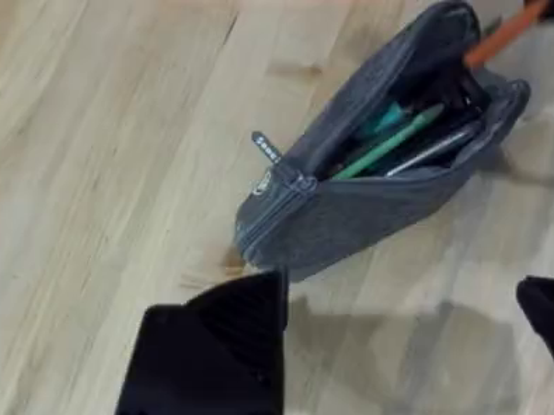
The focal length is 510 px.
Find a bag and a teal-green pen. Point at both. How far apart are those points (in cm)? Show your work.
Bag: at (316, 215), depth ~ 33.7 cm
Teal-green pen: at (369, 161), depth ~ 38.4 cm
Gap across the image ~ 6.1 cm
Depth gap = 38.4 - 33.7 = 4.7 cm
Straight-line distance = sqrt(gap across the image**2 + depth gap**2) = sqrt(6.1**2 + 4.7**2) = 7.7 cm
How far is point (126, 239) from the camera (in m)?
0.419
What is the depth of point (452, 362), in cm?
37.7
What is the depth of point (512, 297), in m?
0.381
